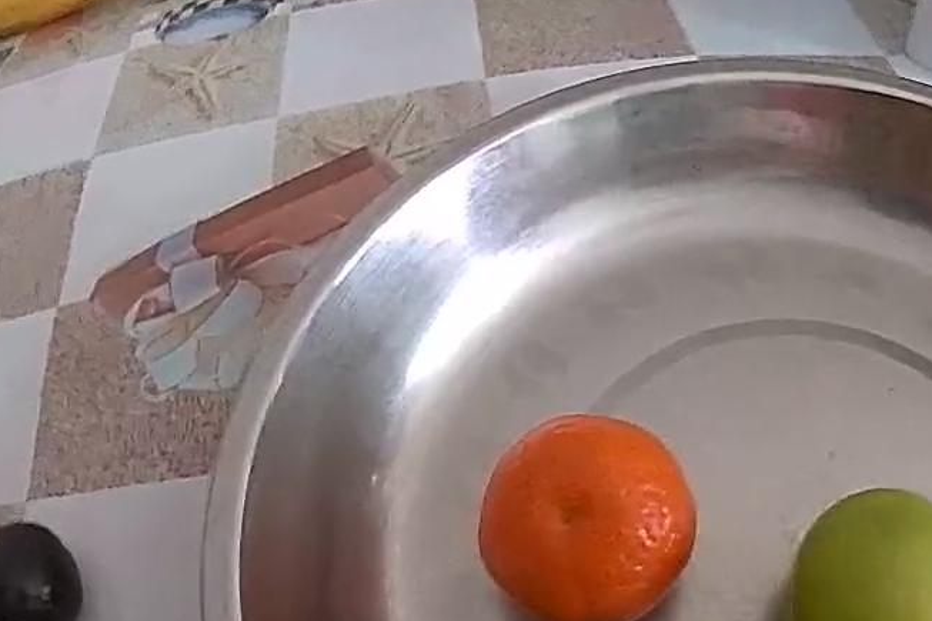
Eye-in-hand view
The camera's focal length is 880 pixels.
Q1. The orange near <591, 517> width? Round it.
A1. Roughly 4 cm

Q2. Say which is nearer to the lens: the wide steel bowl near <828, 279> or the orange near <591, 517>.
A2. The orange

